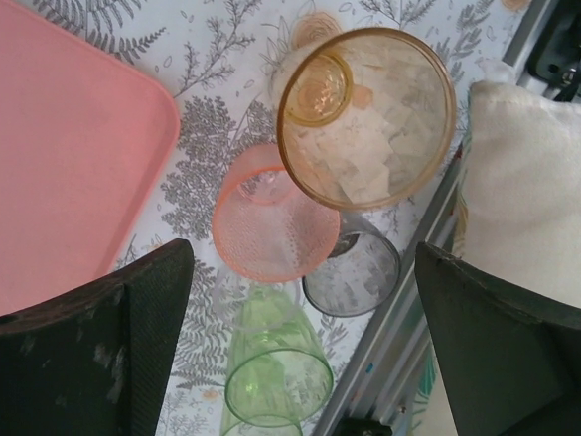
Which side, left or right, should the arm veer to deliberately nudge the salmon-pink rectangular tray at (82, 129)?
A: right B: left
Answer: B: left
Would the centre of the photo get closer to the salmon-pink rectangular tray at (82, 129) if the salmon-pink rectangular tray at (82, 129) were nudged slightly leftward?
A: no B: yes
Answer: A: no
